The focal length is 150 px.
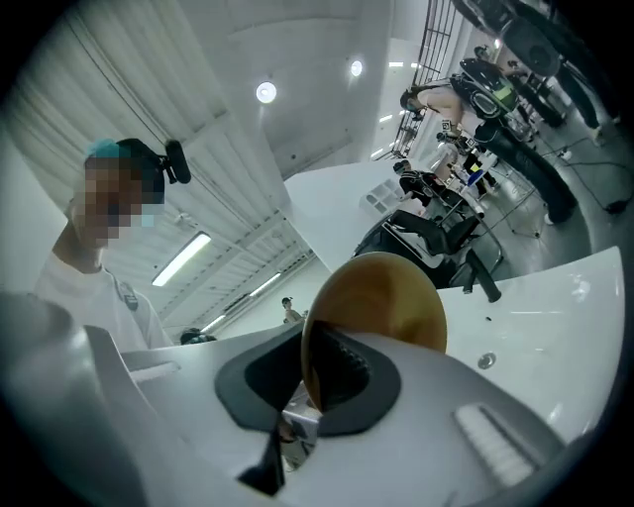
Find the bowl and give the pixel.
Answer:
(390, 303)

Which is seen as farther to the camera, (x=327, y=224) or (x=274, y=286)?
(x=274, y=286)

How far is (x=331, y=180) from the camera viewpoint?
3.27 m

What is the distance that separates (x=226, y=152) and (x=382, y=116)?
7.47 m

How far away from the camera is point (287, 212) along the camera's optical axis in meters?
2.32

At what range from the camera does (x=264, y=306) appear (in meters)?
4.76

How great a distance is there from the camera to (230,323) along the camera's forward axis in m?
4.71

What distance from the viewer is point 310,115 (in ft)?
13.50

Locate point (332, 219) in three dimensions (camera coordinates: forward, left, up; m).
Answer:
(2.887, -0.382, 0.575)

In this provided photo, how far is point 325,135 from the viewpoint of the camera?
5.18 meters

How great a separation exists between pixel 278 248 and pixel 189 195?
8.882 ft

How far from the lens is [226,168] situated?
1.52 metres

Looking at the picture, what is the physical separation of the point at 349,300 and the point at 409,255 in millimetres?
1599

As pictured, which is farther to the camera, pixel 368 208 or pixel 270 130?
pixel 270 130

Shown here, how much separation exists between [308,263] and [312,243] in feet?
9.65

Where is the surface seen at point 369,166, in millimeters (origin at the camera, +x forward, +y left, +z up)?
(3292, -1377, 2007)

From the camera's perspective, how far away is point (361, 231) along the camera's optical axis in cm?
272.5
